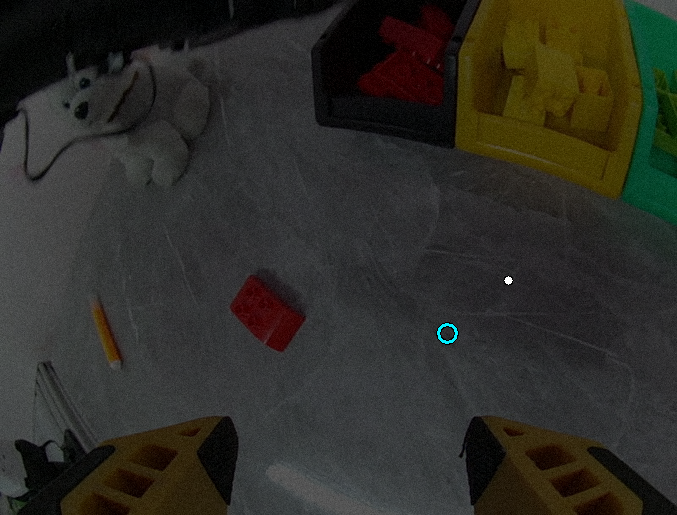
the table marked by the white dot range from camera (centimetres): 21.5
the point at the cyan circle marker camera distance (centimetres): 22.1
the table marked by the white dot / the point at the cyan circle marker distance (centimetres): 5.3
